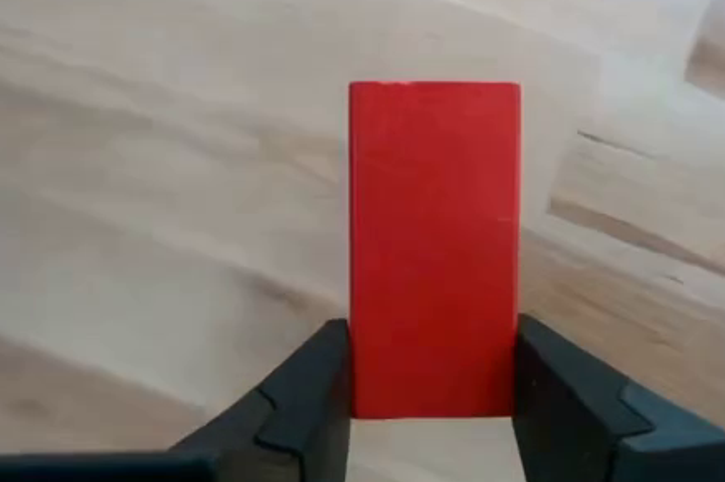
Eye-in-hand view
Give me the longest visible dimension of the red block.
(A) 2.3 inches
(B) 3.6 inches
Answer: A
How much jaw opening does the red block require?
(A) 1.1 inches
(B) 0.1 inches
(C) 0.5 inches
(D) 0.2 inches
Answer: A
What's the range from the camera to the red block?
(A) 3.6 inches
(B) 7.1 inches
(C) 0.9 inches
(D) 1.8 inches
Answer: A
